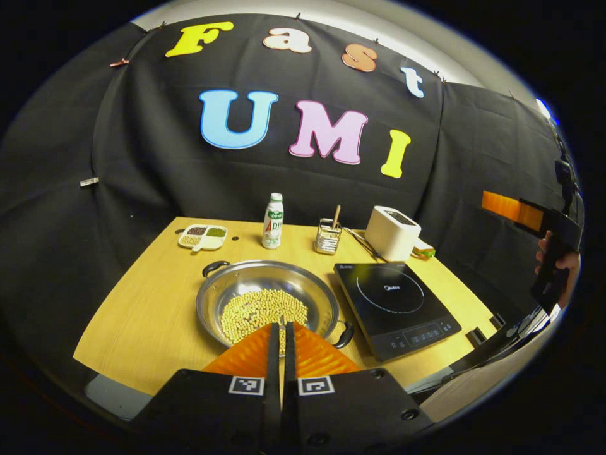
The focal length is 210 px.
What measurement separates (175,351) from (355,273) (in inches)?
18.83

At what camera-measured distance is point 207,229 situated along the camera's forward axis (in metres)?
0.691

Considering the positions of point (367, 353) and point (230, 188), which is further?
point (230, 188)

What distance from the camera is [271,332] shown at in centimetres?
11.2

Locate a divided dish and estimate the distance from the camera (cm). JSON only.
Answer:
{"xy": [201, 236], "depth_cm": 64.2}

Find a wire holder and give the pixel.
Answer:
(326,234)

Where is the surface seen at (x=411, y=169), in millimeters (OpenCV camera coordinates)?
(637, -377, 1012)

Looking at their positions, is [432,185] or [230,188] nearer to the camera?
[230,188]

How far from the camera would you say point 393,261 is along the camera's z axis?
687mm

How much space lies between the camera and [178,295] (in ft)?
1.263

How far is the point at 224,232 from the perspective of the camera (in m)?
0.703

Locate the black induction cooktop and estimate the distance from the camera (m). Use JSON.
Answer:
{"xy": [396, 299], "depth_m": 0.436}

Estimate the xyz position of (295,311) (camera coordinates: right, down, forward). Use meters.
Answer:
(-0.012, 0.211, 0.415)

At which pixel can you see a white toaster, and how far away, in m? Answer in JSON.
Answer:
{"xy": [392, 232], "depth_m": 0.673}

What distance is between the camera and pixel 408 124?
88.6 cm

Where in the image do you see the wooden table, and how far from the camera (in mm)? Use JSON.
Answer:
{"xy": [154, 315], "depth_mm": 302}

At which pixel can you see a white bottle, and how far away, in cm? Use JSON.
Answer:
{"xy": [273, 221], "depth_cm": 64.5}

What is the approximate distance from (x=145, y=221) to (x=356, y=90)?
1253mm

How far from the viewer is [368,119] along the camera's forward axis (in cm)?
84.3

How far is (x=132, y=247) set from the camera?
0.702 m

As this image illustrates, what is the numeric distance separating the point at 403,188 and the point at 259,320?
106.9cm

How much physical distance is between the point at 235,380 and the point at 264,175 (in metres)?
0.878

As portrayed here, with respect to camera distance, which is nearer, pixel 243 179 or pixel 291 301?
pixel 291 301
